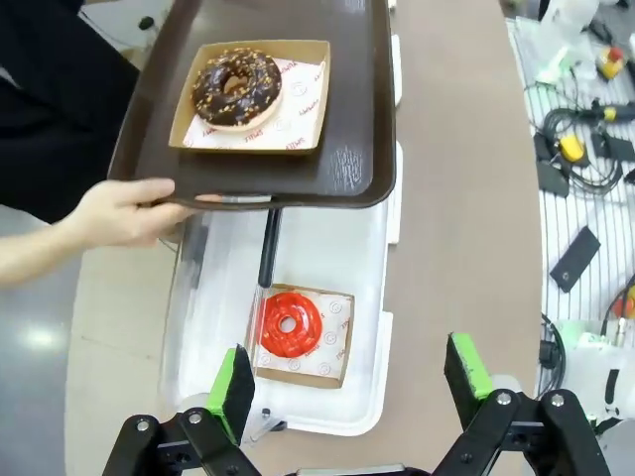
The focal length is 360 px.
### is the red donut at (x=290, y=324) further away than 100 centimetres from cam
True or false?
false

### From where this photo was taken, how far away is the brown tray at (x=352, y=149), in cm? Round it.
34 centimetres, roughly.

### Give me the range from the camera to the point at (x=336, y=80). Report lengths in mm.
It's about 354 millimetres away.

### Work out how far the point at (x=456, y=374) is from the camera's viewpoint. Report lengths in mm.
The depth is 119 millimetres.

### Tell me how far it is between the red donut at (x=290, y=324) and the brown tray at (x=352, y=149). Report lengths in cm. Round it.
roughly 27 centimetres

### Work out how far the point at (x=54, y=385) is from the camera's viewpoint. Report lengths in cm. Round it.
143 centimetres, roughly.

